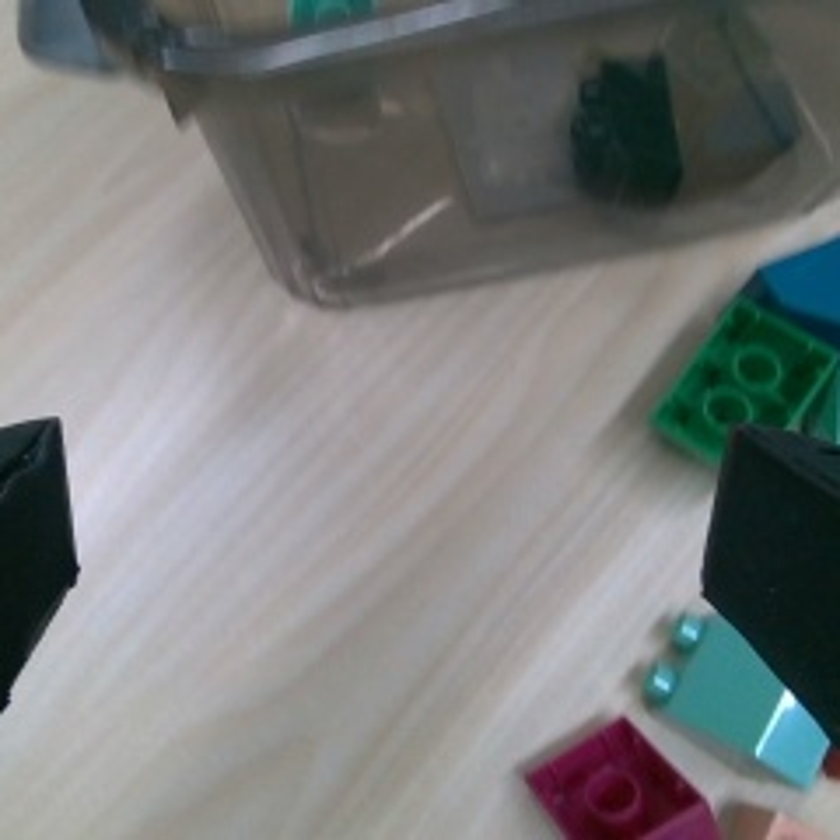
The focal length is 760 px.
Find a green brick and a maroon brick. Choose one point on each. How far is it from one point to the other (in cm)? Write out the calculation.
Green brick: at (743, 376), depth ≈ 22.4 cm
Maroon brick: at (624, 796), depth ≈ 18.5 cm
Gap in the image plane ≈ 11.7 cm
Depth gap = 22.4 − 18.5 = 3.9 cm
Distance = √(gap in the image plane² + depth gap²) = √(11.7² + 3.9²) = 12.3 cm
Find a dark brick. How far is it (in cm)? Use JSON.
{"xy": [628, 124], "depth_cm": 18.3}
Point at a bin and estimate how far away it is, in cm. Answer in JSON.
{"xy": [404, 194], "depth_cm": 19.7}
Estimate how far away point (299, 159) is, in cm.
17.5
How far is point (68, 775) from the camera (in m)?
0.216
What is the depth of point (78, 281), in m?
0.276
